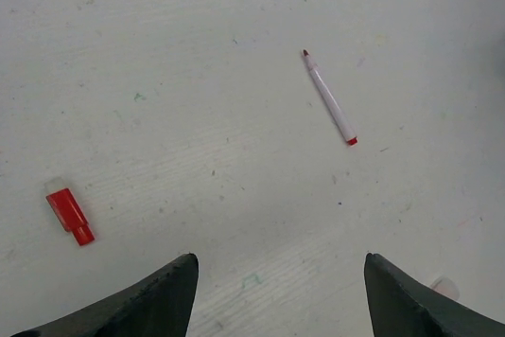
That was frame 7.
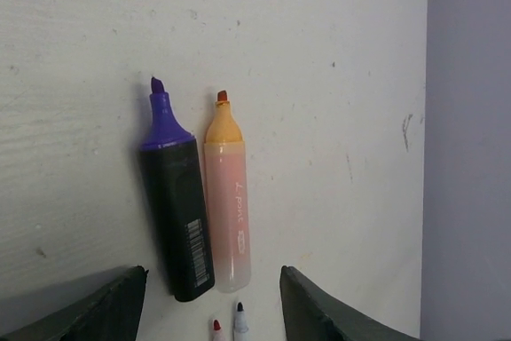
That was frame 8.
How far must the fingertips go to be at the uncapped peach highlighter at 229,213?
1.5 inches
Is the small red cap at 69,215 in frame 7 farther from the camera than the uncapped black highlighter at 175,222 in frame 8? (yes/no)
yes
